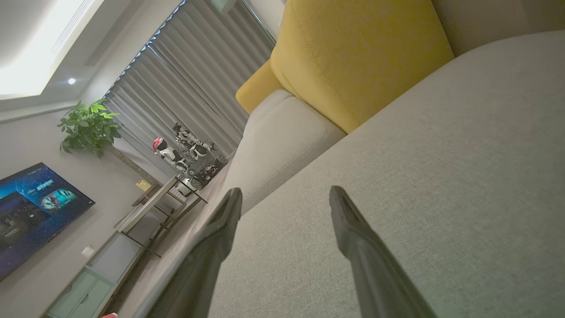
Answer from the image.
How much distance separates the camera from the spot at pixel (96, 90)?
about 3432 mm
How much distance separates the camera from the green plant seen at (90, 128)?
about 2869 mm
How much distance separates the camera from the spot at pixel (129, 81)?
about 3440 mm
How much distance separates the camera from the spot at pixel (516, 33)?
about 374 mm
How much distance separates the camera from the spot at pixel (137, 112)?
about 3636 mm
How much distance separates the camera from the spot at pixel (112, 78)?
about 3379 mm
